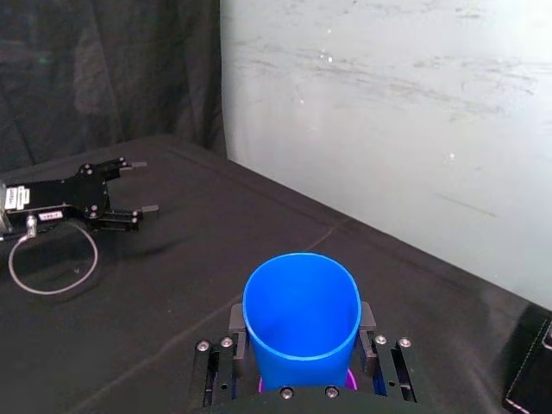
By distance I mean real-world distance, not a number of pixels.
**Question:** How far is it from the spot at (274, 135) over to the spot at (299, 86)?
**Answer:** 18.3 centimeters

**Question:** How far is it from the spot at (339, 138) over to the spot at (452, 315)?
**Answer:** 55.7 centimeters

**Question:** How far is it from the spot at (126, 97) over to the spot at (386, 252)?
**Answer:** 68.5 centimeters

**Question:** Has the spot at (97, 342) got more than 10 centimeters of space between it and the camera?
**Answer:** yep

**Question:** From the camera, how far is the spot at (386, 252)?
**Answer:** 46.8 centimeters

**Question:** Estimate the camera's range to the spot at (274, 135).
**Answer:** 101.8 centimeters

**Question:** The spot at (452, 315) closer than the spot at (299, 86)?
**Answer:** yep

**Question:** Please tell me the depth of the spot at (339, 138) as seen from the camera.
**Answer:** 84.2 centimeters

